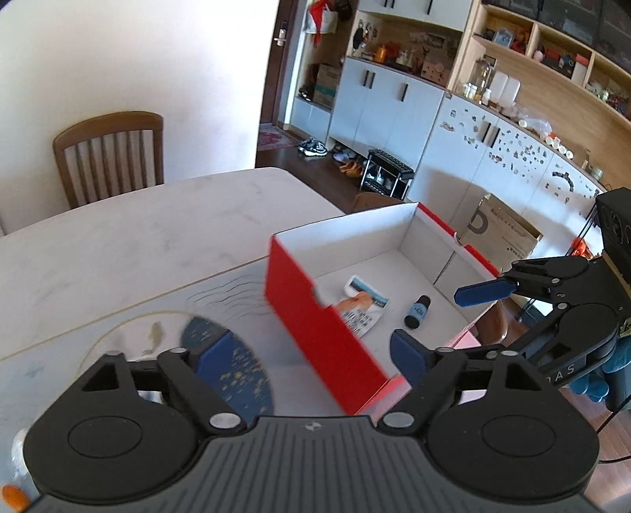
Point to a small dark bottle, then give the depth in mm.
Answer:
(416, 312), 405 mm

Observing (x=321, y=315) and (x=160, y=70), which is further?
(x=160, y=70)

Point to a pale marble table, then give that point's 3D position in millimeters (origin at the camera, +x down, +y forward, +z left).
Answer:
[118, 245], at (-32, 420, 321)

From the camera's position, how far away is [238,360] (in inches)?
13.04

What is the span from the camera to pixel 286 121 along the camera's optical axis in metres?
2.967

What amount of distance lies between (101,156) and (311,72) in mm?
2372

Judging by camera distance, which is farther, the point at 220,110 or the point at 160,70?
the point at 220,110

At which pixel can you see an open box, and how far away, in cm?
(316, 316), 30.2 cm

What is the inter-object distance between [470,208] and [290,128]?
2098 mm

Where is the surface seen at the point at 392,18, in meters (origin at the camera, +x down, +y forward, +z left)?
(-2.011, 1.734, -0.660)

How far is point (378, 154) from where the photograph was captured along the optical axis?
6.987 ft

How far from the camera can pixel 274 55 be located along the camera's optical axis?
2.477 metres

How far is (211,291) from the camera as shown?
0.398m

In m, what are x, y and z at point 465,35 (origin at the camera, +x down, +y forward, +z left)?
(-1.498, 1.302, -1.011)

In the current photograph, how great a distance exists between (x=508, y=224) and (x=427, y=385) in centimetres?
177.9

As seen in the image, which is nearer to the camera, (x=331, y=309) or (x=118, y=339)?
(x=331, y=309)

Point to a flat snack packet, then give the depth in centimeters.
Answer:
(363, 306), 40.8 centimeters

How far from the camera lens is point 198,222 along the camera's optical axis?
0.497m

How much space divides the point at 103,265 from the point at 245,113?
1.069 m

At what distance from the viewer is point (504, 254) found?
4.924 ft

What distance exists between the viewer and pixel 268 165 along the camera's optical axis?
2.372m
